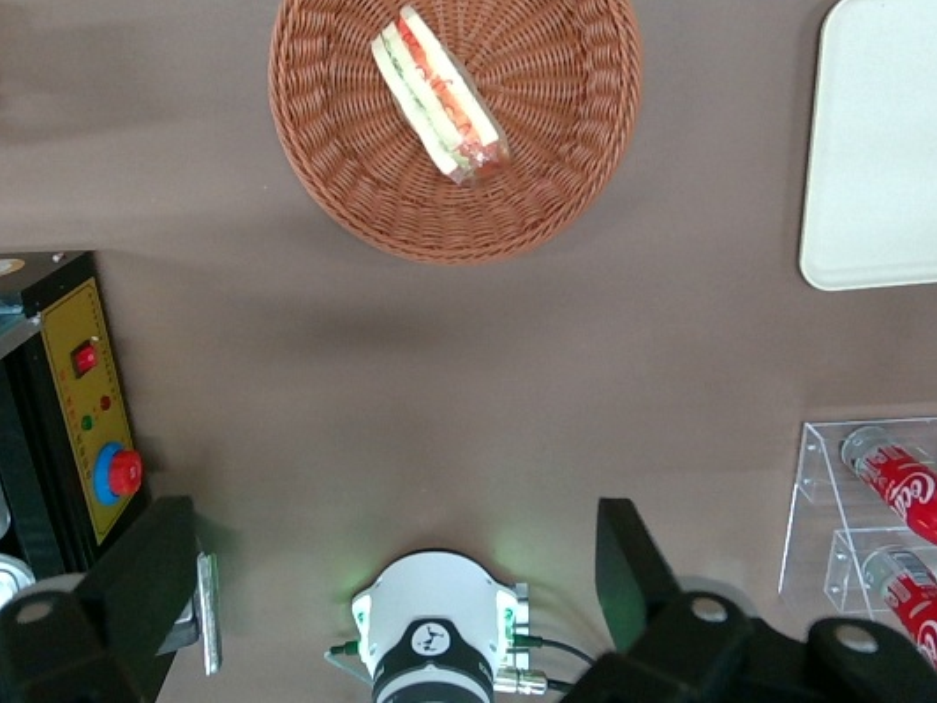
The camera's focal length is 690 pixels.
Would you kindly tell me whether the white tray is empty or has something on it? The visible part is empty.
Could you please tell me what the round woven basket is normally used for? Holding or serving food.
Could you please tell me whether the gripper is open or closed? It is open.
How far does the wicker basket near x=458, y=69 sit from the gripper fingertips, in metres? 0.412 m.
